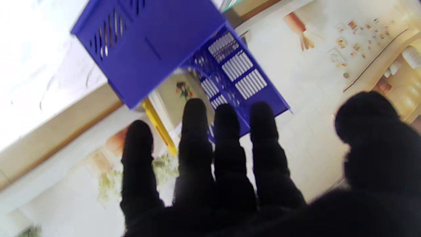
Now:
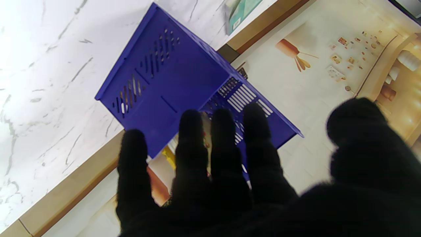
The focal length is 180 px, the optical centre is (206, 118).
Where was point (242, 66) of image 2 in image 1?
[244, 35]
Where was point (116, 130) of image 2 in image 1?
[98, 80]
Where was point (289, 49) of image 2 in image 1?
[296, 25]
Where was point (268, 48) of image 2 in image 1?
[275, 20]
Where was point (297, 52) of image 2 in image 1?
[304, 29]
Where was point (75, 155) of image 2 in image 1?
[50, 100]
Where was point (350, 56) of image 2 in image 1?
[356, 43]
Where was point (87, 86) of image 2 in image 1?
[61, 14]
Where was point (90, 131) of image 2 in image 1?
[67, 74]
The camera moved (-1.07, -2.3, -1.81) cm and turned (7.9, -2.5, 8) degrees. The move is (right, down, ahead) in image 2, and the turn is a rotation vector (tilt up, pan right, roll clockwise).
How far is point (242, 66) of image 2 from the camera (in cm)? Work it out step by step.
Match in image 1: (244, 35)
Lens distortion: small
Corrected for the turn = (244, 35) rotated by (-7.9, 2.5, -8) degrees = (240, 58)
Parallax in y = 58 - 66 = -8 px, too small to triangulate
Estimated depth ≈ 62.9 cm
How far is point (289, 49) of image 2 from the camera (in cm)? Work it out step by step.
Match in image 1: (296, 25)
Lens distortion: small
Corrected for the turn = (296, 25) rotated by (-7.9, 2.5, -8) degrees = (288, 42)
Parallax in y = 42 - 49 = -7 px, too small to triangulate
Estimated depth ≈ 63.5 cm
